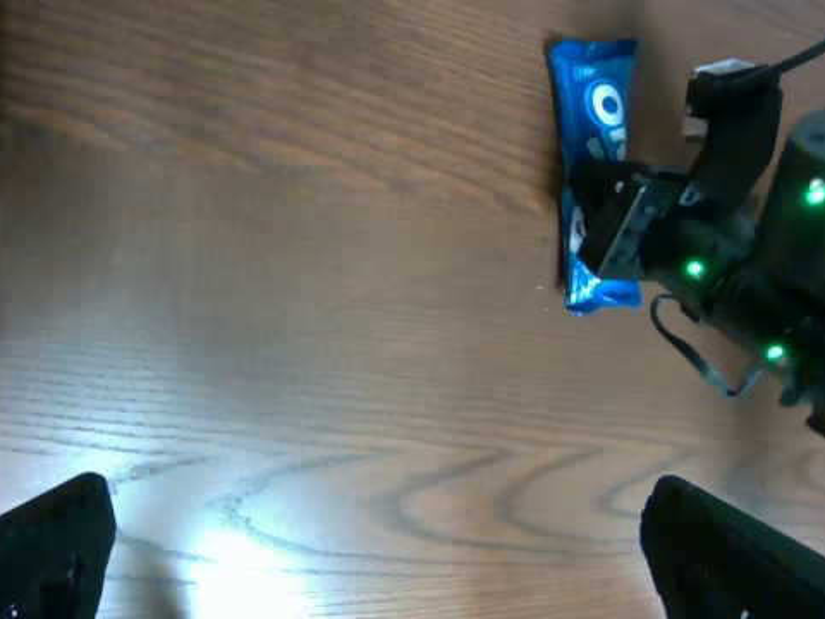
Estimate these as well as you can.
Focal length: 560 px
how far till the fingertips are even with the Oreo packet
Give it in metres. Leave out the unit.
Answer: 0.359
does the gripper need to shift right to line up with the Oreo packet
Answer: Yes
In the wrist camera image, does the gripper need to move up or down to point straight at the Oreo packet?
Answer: up
